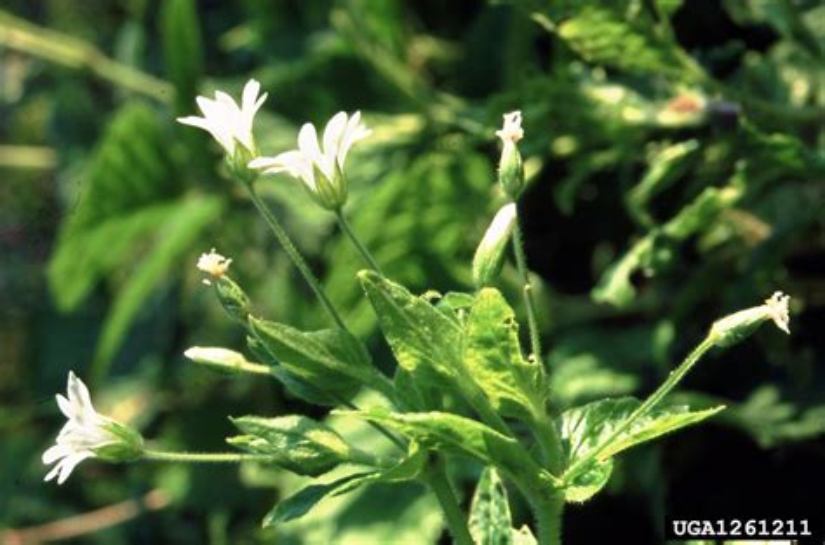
Q: Camera distance of the lance-shaped leaf at 455,436, in inches? Round it. Digits only.
A: 12
Q: In this image, is the white flower at 319,157 narrower than 1 inch? Return a boolean.
A: true
Q: please estimate depth for the white flower at 319,157
(in inches) Round it. Digits only.
A: 13
